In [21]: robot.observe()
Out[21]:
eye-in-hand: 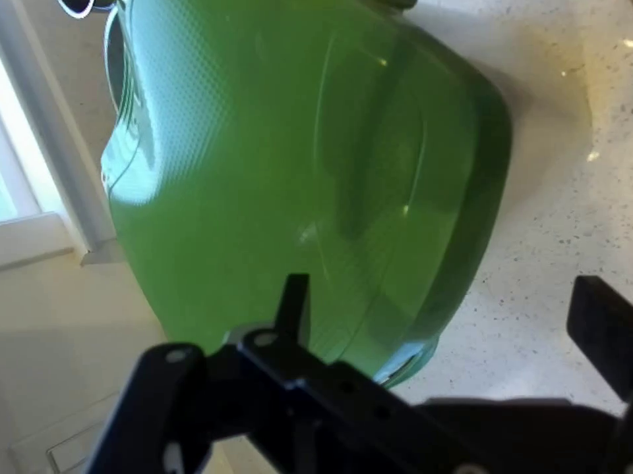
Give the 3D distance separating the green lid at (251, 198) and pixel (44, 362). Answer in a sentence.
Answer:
Taking depth into account, the green lid at (251, 198) and pixel (44, 362) are 52 cm apart.
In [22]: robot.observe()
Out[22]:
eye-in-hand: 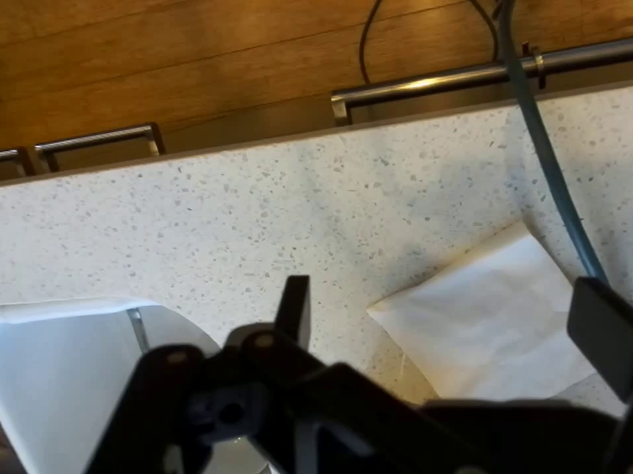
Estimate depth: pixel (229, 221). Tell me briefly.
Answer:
The z-distance from the camera to pixel (229, 221) is 35 cm.
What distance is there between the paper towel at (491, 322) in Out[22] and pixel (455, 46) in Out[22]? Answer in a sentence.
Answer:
The real-world distance between the paper towel at (491, 322) in Out[22] and pixel (455, 46) in Out[22] is approximately 107 cm.
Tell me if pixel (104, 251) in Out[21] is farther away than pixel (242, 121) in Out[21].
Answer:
Yes.
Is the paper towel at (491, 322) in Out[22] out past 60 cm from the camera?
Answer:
No.
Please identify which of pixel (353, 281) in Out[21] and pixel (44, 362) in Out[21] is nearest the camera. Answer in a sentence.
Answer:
Looking at pixel (353, 281) in Out[21] and pixel (44, 362) in Out[21], what sits nearer the lens is pixel (353, 281) in Out[21].
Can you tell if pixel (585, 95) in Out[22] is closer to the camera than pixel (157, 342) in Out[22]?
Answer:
Yes.
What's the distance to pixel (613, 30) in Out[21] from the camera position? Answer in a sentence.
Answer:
From the lens, pixel (613, 30) in Out[21] is about 29 cm away.
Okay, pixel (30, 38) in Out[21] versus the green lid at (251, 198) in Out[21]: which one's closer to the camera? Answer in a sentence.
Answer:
Weighing pixel (30, 38) in Out[21] against the green lid at (251, 198) in Out[21] for camera distance, the nearer is the green lid at (251, 198) in Out[21].
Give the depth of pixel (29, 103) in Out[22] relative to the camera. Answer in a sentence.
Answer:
The camera is separated from pixel (29, 103) in Out[22] by 166 cm.
